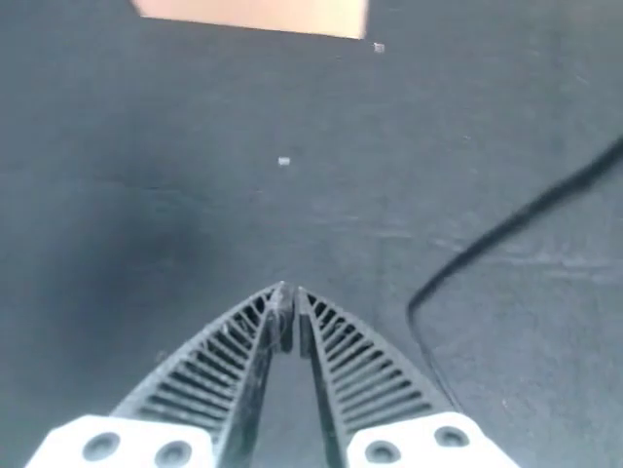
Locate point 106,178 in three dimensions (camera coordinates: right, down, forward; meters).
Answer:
(-0.133, -0.033, 0.296)

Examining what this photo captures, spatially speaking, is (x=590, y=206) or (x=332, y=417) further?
(x=590, y=206)

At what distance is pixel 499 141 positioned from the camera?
0.949ft

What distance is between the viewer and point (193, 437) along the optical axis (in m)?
0.073

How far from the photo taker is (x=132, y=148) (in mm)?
303

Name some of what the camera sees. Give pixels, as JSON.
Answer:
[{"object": "cable", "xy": [507, 235]}]

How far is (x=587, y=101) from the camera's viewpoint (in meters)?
0.297

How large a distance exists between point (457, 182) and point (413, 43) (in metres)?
0.113

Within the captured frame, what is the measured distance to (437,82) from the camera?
307mm

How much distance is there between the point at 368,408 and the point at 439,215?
0.203 metres

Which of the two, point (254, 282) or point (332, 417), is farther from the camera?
point (254, 282)

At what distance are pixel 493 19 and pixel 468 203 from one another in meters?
0.149

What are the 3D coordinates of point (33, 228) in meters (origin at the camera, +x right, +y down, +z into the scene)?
(-0.175, 0.000, 0.286)

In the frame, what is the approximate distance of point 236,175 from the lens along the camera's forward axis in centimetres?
29.0

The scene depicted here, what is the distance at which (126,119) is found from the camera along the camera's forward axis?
1.024 ft

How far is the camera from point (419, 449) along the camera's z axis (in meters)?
0.073

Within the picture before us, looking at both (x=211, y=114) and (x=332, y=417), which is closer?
(x=332, y=417)

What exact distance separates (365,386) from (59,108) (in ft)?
1.050
